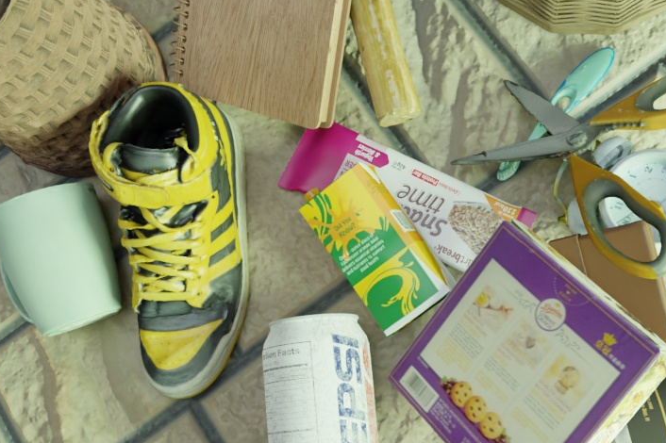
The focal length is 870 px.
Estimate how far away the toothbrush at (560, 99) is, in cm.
66.5
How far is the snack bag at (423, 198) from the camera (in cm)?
67.3
